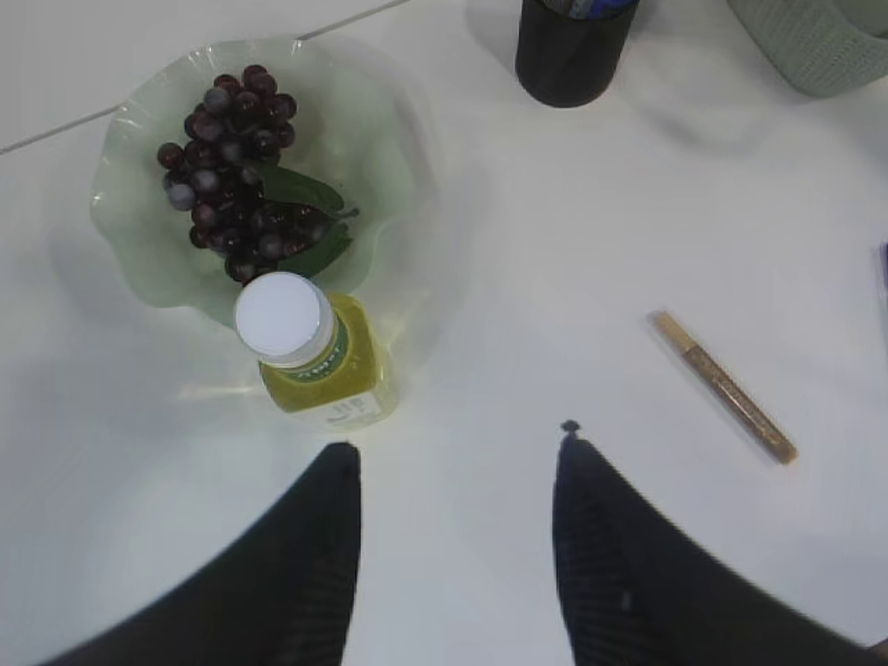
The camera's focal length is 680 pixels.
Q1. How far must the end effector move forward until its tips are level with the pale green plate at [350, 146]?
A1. approximately 43.1 cm

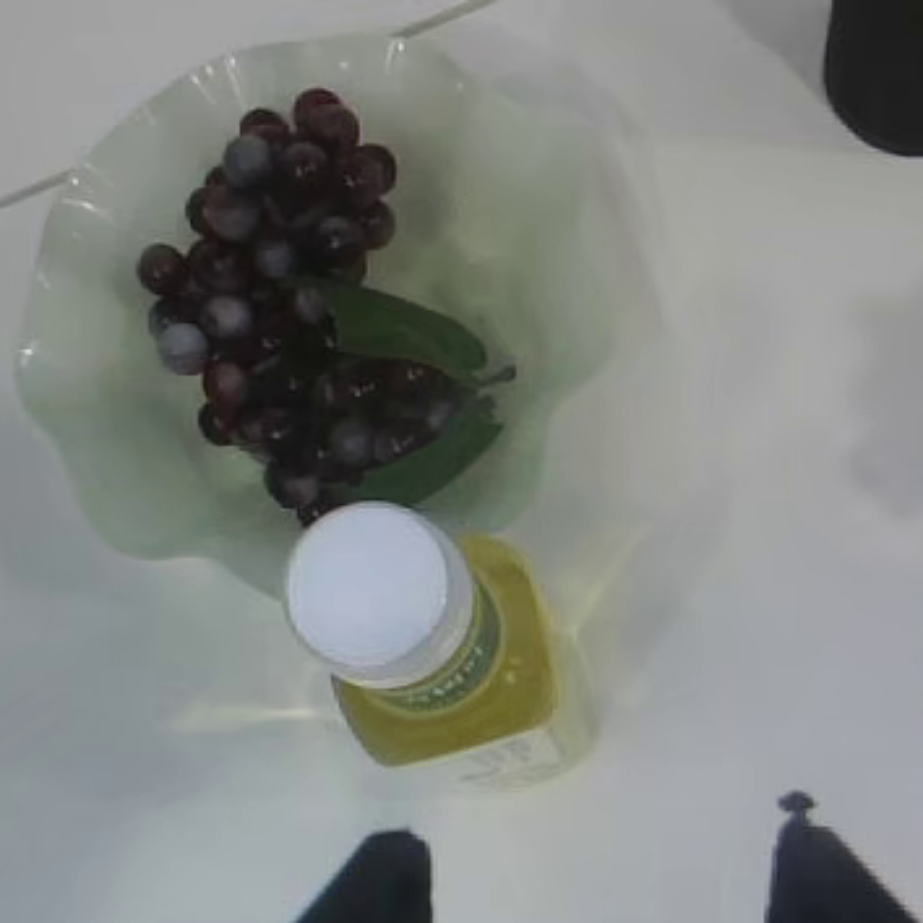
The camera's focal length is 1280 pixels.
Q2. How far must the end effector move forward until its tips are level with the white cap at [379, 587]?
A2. approximately 16.3 cm

